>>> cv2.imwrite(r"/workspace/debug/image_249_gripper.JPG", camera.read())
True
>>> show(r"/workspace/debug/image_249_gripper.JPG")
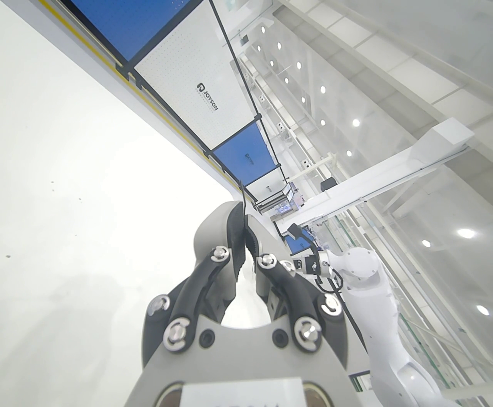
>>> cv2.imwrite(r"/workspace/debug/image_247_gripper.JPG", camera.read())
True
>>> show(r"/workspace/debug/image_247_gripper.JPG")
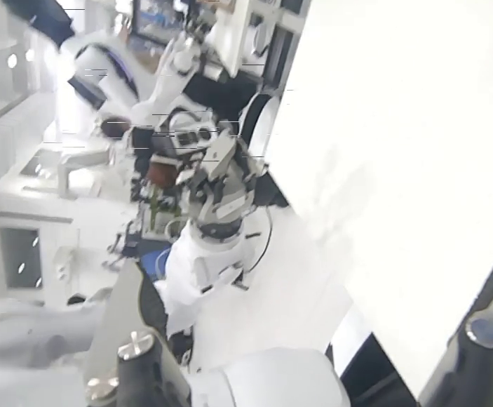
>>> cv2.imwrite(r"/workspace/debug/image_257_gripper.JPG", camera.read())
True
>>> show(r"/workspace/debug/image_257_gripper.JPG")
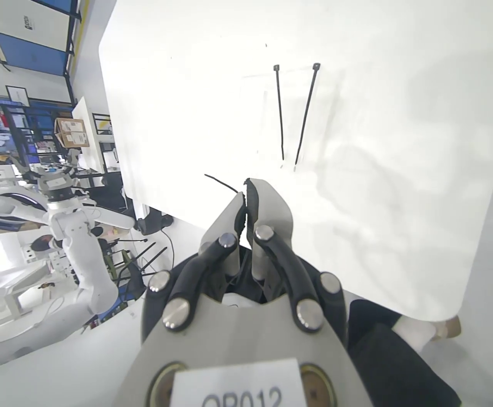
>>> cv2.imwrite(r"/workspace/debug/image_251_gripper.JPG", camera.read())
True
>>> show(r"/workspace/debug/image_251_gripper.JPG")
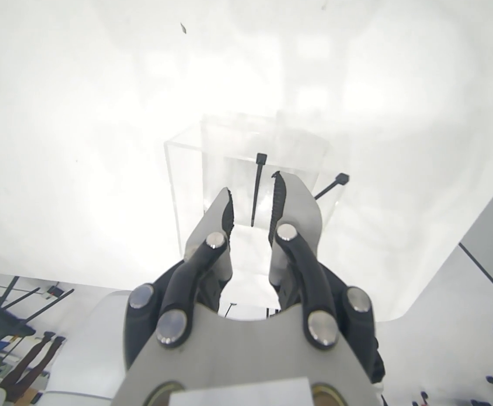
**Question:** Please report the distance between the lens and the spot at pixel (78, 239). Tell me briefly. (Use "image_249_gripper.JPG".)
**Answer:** 19 cm.

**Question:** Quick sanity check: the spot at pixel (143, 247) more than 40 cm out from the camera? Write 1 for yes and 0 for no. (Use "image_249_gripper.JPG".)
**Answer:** 0

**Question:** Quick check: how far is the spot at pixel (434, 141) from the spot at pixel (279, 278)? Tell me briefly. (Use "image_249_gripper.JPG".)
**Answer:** Approximately 423 cm.

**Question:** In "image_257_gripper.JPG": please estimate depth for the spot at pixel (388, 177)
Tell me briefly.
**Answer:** 16 cm, roughly.

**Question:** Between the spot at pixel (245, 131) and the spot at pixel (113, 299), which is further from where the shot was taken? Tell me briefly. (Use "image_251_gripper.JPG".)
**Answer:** I think the spot at pixel (113, 299).

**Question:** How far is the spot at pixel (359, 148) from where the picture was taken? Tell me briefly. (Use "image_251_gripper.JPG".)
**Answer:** Estimated at 12 cm.

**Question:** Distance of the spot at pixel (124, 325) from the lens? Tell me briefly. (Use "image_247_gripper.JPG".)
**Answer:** Estimated at 10 cm.

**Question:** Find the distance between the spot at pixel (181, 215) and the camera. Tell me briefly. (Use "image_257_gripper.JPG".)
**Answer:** The spot at pixel (181, 215) sits about 44 cm away.

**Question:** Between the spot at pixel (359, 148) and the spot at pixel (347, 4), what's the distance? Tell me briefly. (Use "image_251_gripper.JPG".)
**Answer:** About 7 cm, straight-line.

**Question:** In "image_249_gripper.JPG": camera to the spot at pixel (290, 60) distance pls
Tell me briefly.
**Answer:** I'd say 516 cm.

